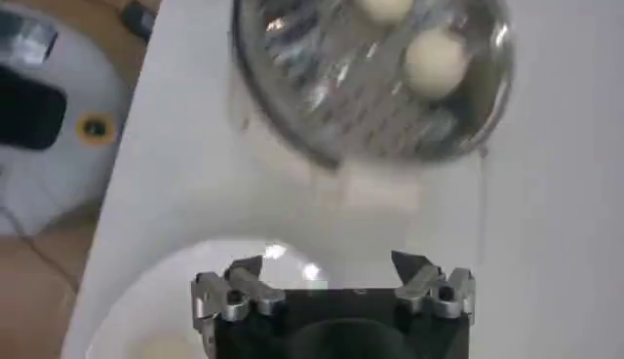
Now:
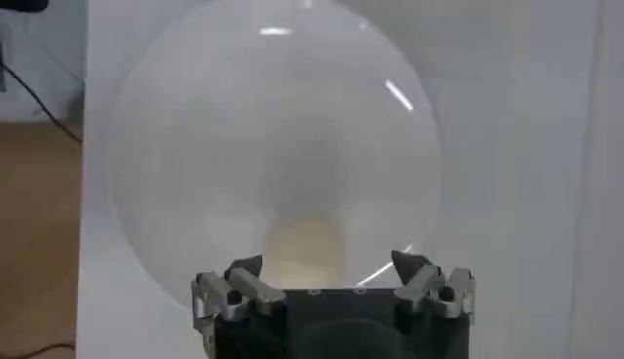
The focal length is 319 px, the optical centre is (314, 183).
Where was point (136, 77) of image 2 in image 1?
[118, 303]
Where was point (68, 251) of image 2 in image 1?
out of view
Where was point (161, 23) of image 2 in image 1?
[145, 251]
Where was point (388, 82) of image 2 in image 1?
hidden
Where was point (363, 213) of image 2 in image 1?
out of view
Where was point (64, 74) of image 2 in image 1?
[50, 201]
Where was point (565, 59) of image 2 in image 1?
[456, 263]
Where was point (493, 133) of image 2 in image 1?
hidden
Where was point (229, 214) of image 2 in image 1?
out of view
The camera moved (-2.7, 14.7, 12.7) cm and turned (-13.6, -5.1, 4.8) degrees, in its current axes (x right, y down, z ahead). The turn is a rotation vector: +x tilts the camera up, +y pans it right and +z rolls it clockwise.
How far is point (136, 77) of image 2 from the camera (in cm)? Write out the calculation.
In image 1: (118, 303)
Lens distortion: small
Without the rotation = (118, 303) rotated by (13.6, 5.1, -4.8) degrees = (172, 232)
Shift in y = 232 - 77 = 155 px
Pixels from centre = 232 - 183 = 49 px
Depth = (focal length * move down - pixels from centre * move ahead) / shift = (319 * 14.7 - 49 * 12.7) / 155 = (4689.3 - 622.3) / 155 = 4067 / 155 = 26.2 cm
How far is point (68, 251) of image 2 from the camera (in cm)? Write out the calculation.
In image 1: out of view, so can't triangulate
Depth by eye ~ 91.6 cm
